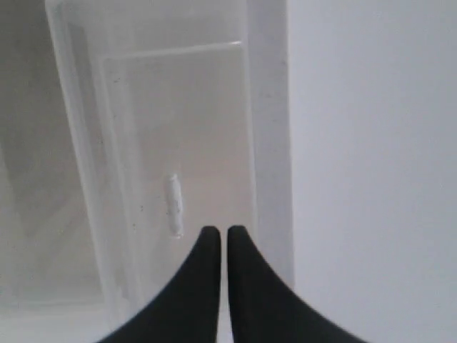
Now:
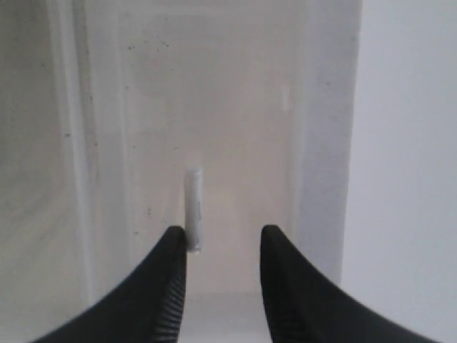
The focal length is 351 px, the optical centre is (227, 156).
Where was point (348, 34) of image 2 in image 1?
[280, 61]
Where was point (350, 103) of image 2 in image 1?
[287, 111]
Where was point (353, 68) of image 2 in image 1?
[287, 85]
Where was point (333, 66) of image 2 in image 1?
[271, 84]
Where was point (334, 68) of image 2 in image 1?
[273, 86]
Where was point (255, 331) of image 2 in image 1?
hidden
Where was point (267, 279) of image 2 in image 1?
on the gripper
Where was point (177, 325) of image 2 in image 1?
on the gripper
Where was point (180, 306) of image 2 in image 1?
on the gripper
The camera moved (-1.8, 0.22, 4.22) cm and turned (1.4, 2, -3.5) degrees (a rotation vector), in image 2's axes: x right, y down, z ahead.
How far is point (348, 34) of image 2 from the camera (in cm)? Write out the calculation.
Match in image 1: (280, 61)
Lens distortion: small
With the camera's turn undone = (280, 61) rotated by (-1.4, -2, 3.5) degrees = (273, 74)
Disparity in x = 273 - 348 = -75 px
Pixels from centre = 273 - 227 = 46 px
Depth = (focal length × move right - pixels from centre × move ahead) / disparity = (351 × (-1.8) - 46 × 4.22) / (-75) = (-631.8 - 194.12) / (-75) = -825.92 / (-75) = 11.0 cm
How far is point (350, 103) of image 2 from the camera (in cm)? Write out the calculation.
Match in image 1: (287, 111)
Lens distortion: small
With the camera's turn undone = (287, 111) rotated by (-1.4, -2, 3.5) degrees = (277, 123)
Disparity in x = 277 - 350 = -73 px
Pixels from centre = 277 - 227 = 50 px
Depth = (focal length × move right - pixels from centre × move ahead) / disparity = (351 × (-1.8) - 50 × 4.22) / (-73) = (-631.8 - 211) / (-73) = -842.8 / (-73) = 11.5 cm
